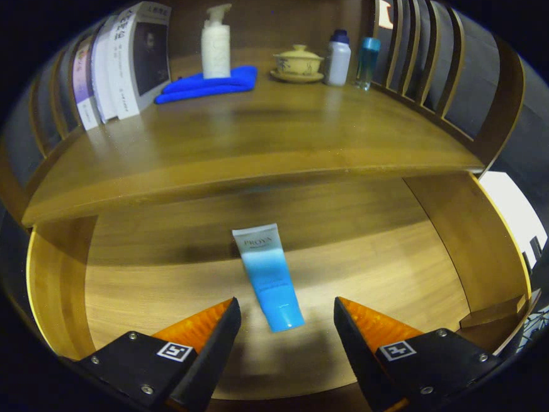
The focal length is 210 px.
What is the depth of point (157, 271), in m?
0.19
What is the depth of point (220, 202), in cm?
24.0
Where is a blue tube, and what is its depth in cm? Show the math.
Pixel: (269, 276)
Edges: (250, 283), (289, 272)
Apparent size = √((289 - 250)² + (283 - 272)²) = 41 px
Real size ≈ 3.5 cm
Distance from the camera = focal length × real size / apparent size = 210 × 3.5 / 41 = 17.9 cm
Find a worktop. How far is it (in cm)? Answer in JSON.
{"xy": [255, 138], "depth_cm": 13.7}
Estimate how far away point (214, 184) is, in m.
0.11
